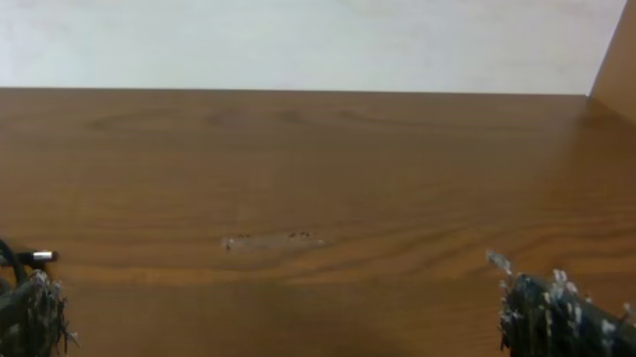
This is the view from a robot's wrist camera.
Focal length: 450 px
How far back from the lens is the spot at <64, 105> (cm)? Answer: Approximately 51.7 cm.
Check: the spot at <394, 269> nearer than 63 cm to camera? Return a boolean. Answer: True
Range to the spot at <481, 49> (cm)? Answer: Its depth is about 64.6 cm.
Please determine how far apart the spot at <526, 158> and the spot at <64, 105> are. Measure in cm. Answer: Estimated: 54.3 cm.
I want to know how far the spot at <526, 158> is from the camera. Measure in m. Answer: That's 0.529 m.
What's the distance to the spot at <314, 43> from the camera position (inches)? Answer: 23.4 in or so.
